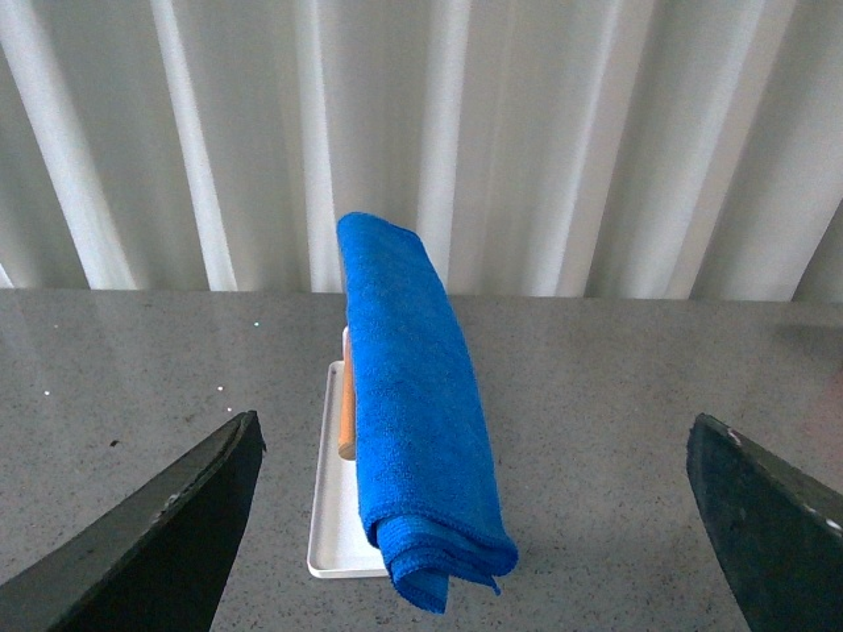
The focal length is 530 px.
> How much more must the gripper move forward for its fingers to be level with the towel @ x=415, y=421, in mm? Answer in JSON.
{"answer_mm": 158}
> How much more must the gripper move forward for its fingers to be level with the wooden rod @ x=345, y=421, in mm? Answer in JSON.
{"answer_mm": 173}
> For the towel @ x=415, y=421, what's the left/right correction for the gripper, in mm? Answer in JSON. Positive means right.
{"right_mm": -12}
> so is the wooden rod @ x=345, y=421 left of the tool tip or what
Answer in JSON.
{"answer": true}
